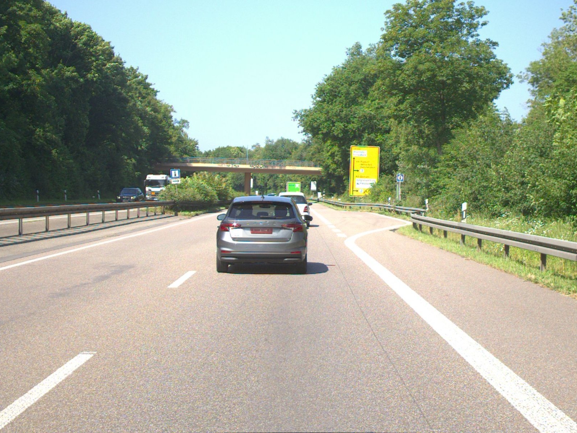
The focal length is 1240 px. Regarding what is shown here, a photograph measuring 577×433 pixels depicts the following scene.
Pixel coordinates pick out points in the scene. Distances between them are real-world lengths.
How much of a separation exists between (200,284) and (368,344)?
318 inches

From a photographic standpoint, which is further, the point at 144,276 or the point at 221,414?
the point at 144,276

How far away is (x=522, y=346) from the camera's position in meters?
12.6

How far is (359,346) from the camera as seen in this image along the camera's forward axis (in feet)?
40.8

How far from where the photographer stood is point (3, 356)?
37.4 feet

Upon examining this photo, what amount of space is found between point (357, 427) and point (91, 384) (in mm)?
2656

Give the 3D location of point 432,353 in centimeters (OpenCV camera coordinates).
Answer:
(139, 132, 1197)

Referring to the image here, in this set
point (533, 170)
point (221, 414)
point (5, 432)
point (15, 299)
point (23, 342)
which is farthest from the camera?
point (533, 170)

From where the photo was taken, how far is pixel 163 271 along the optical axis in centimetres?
2342

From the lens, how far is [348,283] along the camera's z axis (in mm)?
21088

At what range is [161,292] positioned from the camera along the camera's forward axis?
1874cm

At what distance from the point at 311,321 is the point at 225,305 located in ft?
7.36

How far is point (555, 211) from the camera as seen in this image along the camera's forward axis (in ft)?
101

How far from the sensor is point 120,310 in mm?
15895

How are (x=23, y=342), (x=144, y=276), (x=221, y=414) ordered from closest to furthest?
(x=221, y=414) < (x=23, y=342) < (x=144, y=276)

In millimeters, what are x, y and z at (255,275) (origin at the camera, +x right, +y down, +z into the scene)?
(-609, 1084, 22888)

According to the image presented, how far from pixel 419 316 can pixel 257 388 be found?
6143 millimetres

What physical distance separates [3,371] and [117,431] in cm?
276

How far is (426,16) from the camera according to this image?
72101 millimetres

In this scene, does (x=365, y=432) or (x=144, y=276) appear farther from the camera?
(x=144, y=276)

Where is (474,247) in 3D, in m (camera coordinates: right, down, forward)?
(5.04, 0.83, 33.51)

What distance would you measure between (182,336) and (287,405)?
4374 millimetres

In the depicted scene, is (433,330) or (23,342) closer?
(23,342)
